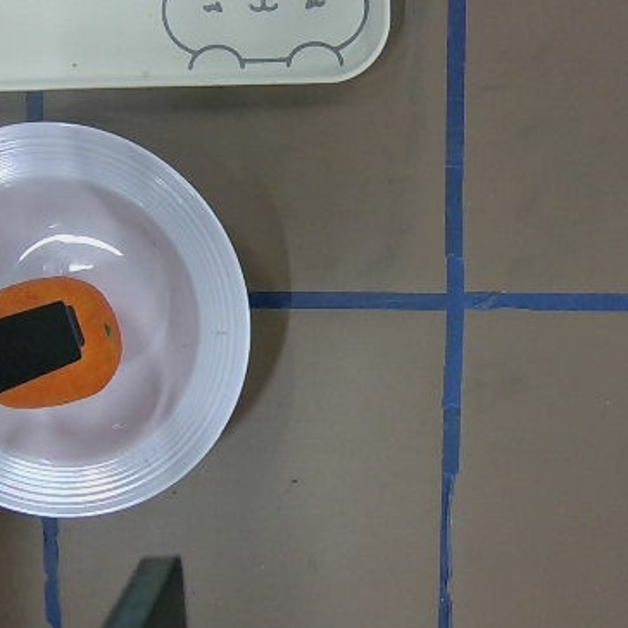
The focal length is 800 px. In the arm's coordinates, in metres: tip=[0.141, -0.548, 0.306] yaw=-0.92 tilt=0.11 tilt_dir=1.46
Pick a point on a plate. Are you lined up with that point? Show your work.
Plate: pixel (25, 202)
Spot straight below the gripper: (428, 360)
Offset right in the picture ≈ -0.225 m
Offset up in the picture ≈ 0.096 m
Picture right, in the arm's axes = (cos(yaw), sin(yaw)) = (cos(-0.92), sin(-0.92)) = (0.606, -0.796)
Picture up, in the arm's axes = (-sin(yaw), cos(yaw)) = (0.796, 0.606)
Move = offset right × picture right + offset up × picture up = -0.225 × (0.606, -0.796) + 0.096 × (0.796, 0.606) = (-0.060, 0.237) m
New position = tip + move = (0.141, -0.548) + (-0.060, 0.237) = (0.081, -0.311) m
Distance to move = √((-0.060)² + 0.237²) = 0.244 m
Lined up (within 0.02 m)? 0.244 ≥ 0.02, so no
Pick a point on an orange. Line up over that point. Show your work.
Orange: pixel (87, 376)
Spot straight below the gripper: (428, 360)
Offset right in the picture ≈ -0.179 m
Offset up in the picture ≈ 0.002 m
Picture right, in the arm's axes = (cos(yaw), sin(yaw)) = (cos(-0.92), sin(-0.92)) = (0.606, -0.796)
Picture up, in the arm's axes = (-sin(yaw), cos(yaw)) = (0.796, 0.606)
Move = offset right × picture right + offset up × picture up = -0.179 × (0.606, -0.796) + 0.002 × (0.796, 0.606) = (-0.107, 0.144) m
New position = tip + move = (0.141, -0.548) + (-0.107, 0.144) = (0.034, -0.404) m
Distance to move = √((-0.107)² + 0.144²) = 0.179 m
Already lined up (within 0.02 m)? 0.179 ≥ 0.02, so no
